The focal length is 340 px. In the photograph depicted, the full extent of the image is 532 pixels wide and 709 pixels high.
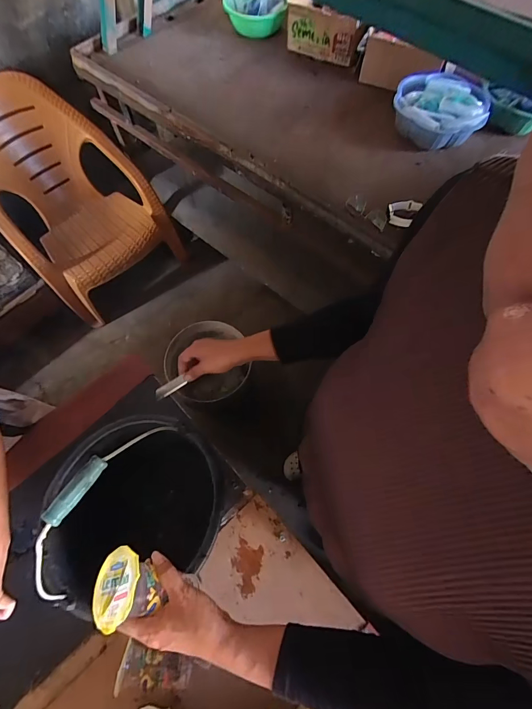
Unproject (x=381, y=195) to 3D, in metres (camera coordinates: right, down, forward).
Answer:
(0.329, -0.453, 0.978)

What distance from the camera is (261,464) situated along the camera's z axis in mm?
1365

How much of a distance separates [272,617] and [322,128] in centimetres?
129.2

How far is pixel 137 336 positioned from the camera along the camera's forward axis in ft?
5.362

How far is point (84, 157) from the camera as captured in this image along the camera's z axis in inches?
56.86

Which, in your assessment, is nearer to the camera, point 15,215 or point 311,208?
point 311,208

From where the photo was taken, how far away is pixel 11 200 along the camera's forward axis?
1.380 metres

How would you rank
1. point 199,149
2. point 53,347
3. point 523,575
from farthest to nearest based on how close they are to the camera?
point 53,347 → point 199,149 → point 523,575

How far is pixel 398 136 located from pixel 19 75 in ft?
4.387

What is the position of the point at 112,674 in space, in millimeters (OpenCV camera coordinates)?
(-276, 575, 619)

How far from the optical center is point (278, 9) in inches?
46.69

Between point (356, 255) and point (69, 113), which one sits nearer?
point (356, 255)

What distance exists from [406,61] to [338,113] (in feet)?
0.971

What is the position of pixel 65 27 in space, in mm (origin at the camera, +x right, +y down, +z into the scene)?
(-756, -1235, 1299)

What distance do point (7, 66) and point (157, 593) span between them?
177.4cm

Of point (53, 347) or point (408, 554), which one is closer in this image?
point (408, 554)

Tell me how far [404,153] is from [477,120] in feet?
0.626

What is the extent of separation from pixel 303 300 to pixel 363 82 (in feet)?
2.518

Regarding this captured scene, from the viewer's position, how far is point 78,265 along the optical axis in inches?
53.71

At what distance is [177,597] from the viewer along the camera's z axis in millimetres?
383

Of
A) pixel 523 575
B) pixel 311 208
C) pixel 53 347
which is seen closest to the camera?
pixel 523 575

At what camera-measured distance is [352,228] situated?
87.5 centimetres

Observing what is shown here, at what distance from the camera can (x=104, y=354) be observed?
1.584 metres
